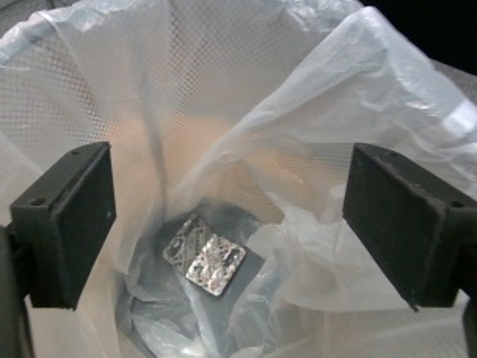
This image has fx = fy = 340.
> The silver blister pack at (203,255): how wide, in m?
0.071 m
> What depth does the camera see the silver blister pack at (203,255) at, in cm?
35.5 cm
